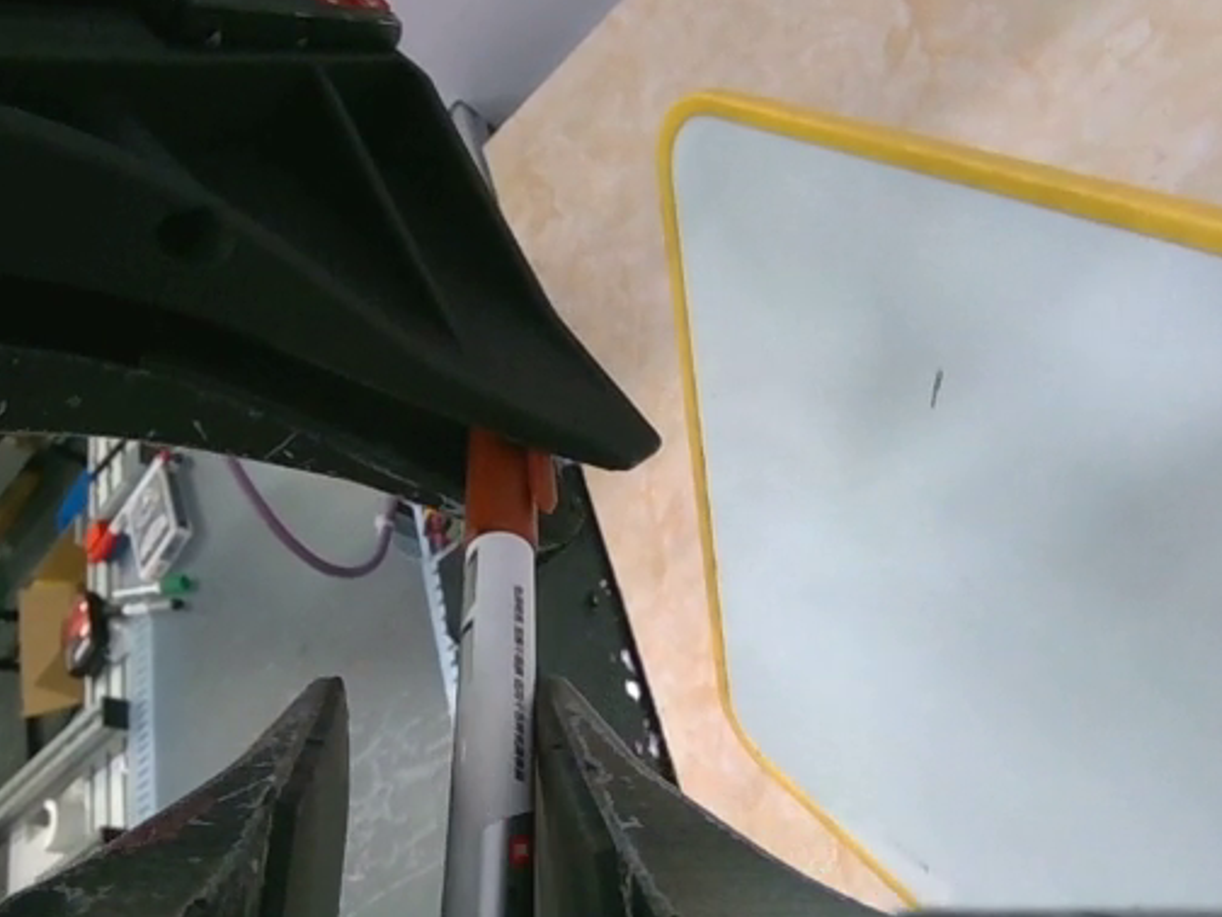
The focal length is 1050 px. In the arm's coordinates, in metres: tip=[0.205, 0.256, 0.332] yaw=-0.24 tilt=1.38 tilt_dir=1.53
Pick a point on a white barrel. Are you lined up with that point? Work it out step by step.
White barrel: at (490, 665)
Spot straight below the gripper: (1022, 864)
Gap right in the picture ~ 0.015 m (measured parallel to the ground, though from here the point appears left of the landing spot)
Gap up in the picture ~ -0.001 m
Picture right, in the arm's axes = (cos(yaw), sin(yaw)) = (cos(-0.24), sin(-0.24)) = (0.971, -0.238)
Picture up, in the arm's axes = (-sin(yaw), cos(yaw)) = (0.238, 0.971)
Move = gap right * picture right + gap up * picture up = 0.015 * (0.971, -0.238) + (-0.001) * (0.238, 0.971) = (0.014, -0.005) m
New position = tip + move = (0.205, 0.256) + (0.014, -0.005) = (0.219, 0.251) m
Length of the move = sqrt(0.014**2 + (-0.005)**2) = 0.015 m
Lined up (within 0.02 m)? 0.015 < 0.02, so yes
